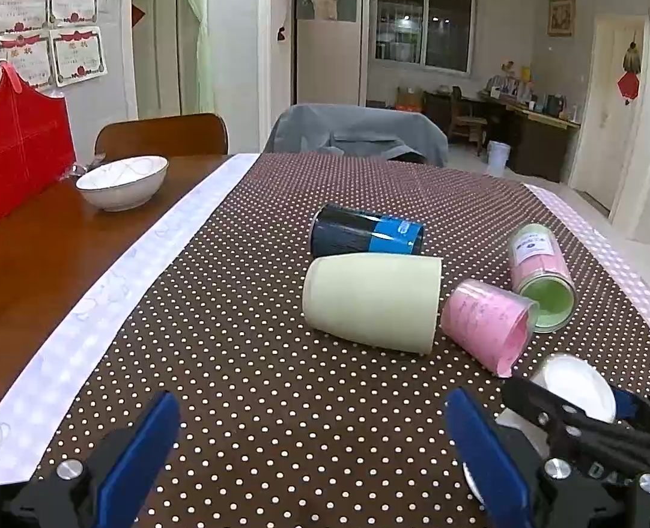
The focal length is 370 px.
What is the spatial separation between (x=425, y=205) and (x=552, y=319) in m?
0.31

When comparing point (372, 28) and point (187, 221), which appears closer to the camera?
point (187, 221)

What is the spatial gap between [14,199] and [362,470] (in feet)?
2.73

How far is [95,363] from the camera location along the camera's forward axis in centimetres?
26.4

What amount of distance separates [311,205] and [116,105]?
1.19 metres

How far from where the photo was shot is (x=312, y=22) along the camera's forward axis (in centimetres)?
319.3

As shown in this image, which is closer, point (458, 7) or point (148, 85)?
point (148, 85)

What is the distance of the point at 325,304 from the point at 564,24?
192.85 inches

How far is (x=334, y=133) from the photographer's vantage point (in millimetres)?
994

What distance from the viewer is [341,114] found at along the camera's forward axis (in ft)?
3.26

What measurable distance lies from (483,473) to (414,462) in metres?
0.15

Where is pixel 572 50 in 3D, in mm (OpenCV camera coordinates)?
(2810, -2482, 2963)

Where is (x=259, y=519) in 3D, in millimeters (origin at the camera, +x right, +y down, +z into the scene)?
(-36, 145, 172)

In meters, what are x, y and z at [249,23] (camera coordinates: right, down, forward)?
(-0.456, -1.526, 1.934)

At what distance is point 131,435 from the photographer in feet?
0.25

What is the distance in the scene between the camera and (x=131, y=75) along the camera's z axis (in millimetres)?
1268

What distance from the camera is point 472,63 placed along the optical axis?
4233 millimetres

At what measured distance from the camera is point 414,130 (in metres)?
0.98

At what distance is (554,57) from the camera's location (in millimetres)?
3361

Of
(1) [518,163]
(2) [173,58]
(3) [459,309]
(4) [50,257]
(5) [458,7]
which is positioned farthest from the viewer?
(5) [458,7]

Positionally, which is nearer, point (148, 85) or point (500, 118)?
point (148, 85)

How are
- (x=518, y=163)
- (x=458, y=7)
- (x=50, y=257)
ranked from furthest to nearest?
1. (x=458, y=7)
2. (x=518, y=163)
3. (x=50, y=257)

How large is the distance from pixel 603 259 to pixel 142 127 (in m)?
1.15
